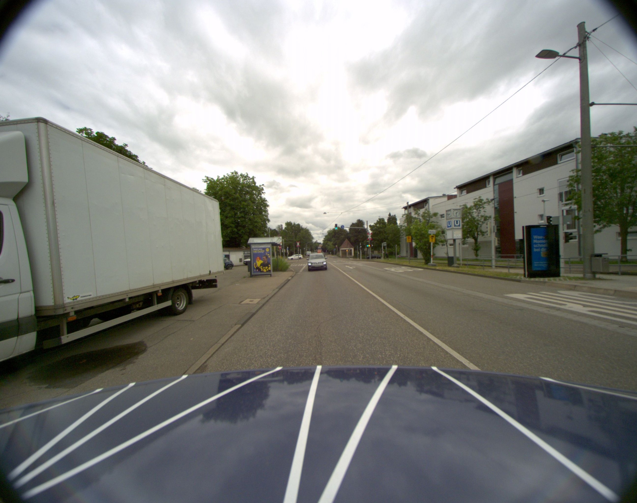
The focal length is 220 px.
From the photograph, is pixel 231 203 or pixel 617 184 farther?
pixel 231 203

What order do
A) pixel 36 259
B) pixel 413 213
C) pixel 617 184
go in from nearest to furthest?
pixel 36 259 < pixel 617 184 < pixel 413 213

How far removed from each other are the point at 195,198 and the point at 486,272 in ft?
54.8

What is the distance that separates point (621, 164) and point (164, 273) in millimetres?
26839

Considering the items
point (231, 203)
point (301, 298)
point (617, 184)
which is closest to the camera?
point (301, 298)

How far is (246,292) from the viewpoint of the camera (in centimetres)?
968

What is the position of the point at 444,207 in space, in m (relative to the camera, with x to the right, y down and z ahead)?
(20.81, -7.80, 37.39)

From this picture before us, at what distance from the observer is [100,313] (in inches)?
139

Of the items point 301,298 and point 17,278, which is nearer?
point 17,278

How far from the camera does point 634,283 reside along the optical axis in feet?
27.9

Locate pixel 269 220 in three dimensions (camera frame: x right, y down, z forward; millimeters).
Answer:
(-10627, -7019, 47647)

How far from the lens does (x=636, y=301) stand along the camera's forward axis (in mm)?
6133

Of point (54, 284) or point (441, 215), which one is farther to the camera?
point (441, 215)

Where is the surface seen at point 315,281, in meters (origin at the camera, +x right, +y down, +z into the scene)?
(-0.24, 1.64, 13.26)

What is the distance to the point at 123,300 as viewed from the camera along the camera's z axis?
3.96 meters

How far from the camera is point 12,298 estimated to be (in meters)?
2.71

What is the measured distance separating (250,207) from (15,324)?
37260mm

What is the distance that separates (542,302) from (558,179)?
23.3 m

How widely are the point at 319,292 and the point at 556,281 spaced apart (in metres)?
9.94

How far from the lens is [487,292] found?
8.88m

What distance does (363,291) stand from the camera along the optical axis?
9710 mm

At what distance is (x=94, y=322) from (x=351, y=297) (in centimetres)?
693

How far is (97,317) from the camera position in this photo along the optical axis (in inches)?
163
